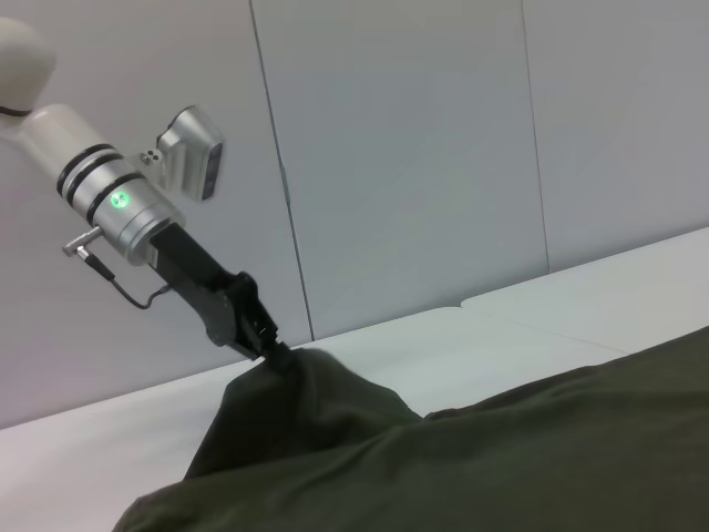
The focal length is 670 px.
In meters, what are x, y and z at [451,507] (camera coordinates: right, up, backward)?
(0.058, -0.154, -0.436)

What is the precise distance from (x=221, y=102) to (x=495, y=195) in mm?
430

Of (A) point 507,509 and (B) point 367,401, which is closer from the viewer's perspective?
(A) point 507,509

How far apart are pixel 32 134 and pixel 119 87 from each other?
9.76 inches

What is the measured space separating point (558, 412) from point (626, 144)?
688 mm

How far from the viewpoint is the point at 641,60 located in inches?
42.62

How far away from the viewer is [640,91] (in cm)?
109.1

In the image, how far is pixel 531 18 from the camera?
0.992 meters

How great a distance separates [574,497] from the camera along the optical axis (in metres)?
0.431

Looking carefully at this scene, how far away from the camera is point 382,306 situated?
966 mm

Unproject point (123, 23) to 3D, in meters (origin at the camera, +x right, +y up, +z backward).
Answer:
(-0.271, 0.279, -0.774)

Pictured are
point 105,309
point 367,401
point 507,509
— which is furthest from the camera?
point 105,309

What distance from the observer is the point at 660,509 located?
404 millimetres

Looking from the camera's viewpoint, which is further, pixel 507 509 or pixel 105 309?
pixel 105 309

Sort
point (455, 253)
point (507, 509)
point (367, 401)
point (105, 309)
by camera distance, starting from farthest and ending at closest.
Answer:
point (455, 253) > point (105, 309) > point (367, 401) > point (507, 509)

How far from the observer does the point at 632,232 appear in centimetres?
113.2

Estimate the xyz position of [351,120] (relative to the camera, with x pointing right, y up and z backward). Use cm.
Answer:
(-1.3, 19.8, -90.3)

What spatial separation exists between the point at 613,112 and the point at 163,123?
697mm

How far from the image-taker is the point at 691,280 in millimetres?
878

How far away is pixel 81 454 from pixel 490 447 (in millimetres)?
399

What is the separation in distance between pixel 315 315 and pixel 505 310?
0.259 m

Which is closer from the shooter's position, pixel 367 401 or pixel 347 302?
pixel 367 401

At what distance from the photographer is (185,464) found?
596 millimetres
